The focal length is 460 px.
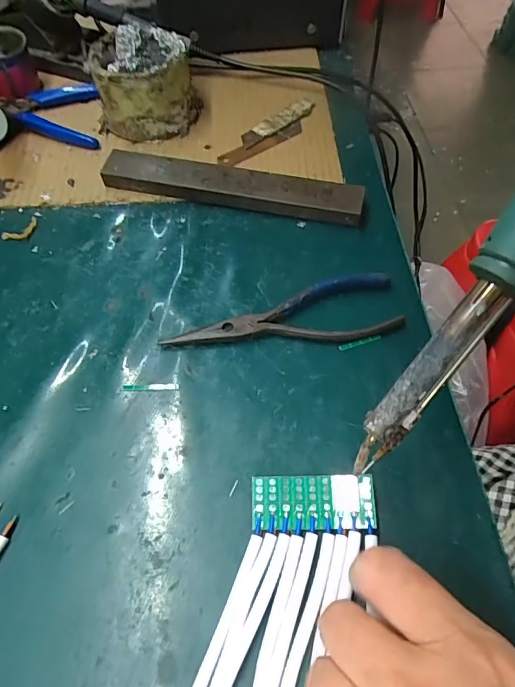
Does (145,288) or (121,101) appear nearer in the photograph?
(145,288)

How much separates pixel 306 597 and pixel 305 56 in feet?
1.594

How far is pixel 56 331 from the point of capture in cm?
31.3

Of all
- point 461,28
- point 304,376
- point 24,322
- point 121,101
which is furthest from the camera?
point 461,28

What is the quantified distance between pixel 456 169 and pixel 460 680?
67.76 inches

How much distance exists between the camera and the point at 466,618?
0.151 m

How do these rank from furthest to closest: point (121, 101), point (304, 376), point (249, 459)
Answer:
point (121, 101) → point (304, 376) → point (249, 459)

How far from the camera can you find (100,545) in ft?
0.781

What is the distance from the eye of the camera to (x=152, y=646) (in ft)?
0.704

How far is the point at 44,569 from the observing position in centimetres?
23.3

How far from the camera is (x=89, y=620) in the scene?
0.222m

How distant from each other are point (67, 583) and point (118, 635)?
3.6 cm

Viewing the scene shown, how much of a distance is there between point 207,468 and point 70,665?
0.355 feet

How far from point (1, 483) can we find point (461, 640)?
23.6cm

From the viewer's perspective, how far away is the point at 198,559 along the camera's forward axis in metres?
0.232

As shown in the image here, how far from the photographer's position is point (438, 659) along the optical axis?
14.2cm

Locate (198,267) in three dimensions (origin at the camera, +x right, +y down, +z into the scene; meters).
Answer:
(-0.043, -0.056, 0.339)

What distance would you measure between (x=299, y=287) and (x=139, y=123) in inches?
8.47

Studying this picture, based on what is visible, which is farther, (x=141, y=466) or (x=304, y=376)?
(x=304, y=376)

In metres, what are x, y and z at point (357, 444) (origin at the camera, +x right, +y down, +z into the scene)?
(0.057, 0.058, 0.263)

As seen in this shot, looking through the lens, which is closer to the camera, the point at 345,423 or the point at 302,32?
the point at 345,423

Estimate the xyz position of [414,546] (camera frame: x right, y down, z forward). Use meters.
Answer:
(0.080, 0.103, 0.232)

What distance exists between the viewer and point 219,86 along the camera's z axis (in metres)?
0.452
